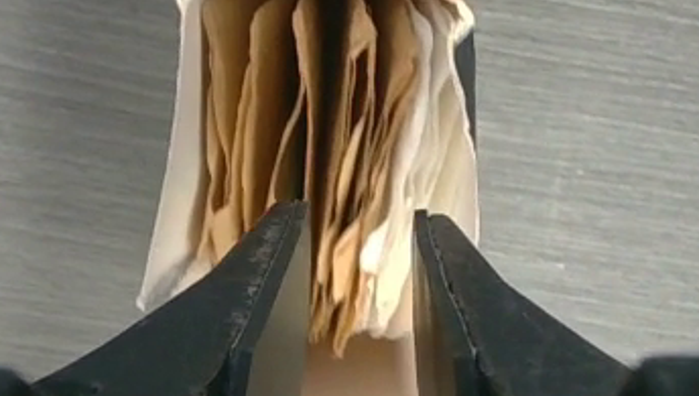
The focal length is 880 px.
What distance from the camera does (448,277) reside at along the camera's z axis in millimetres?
109

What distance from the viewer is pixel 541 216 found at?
0.996 feet

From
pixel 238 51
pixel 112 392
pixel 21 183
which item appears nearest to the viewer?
pixel 112 392

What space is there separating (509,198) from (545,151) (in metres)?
0.020

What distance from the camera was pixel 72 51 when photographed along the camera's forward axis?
28.4 centimetres

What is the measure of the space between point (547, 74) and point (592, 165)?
1.42 inches

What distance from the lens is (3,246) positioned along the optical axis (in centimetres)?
30.7

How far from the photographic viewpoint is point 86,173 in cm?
29.8

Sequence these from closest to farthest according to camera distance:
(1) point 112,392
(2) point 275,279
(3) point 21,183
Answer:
(1) point 112,392, (2) point 275,279, (3) point 21,183

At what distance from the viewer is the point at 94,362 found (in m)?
0.083

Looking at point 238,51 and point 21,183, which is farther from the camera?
point 21,183

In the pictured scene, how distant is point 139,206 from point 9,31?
0.233 feet

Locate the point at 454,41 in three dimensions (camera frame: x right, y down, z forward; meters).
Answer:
(0.019, -0.029, 0.161)

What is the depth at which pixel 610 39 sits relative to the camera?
28.3 cm

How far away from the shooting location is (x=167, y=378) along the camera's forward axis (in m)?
0.078

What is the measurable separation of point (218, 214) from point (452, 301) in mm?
89

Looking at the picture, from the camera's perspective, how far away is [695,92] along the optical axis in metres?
0.289

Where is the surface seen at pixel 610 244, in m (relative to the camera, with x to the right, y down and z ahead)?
(0.091, 0.016, 0.307)

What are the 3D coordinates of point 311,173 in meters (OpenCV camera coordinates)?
(-0.007, -0.005, 0.174)

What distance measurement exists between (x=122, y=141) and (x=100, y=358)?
0.219 meters

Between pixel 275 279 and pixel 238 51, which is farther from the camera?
pixel 238 51

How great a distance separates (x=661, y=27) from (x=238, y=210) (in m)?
0.172
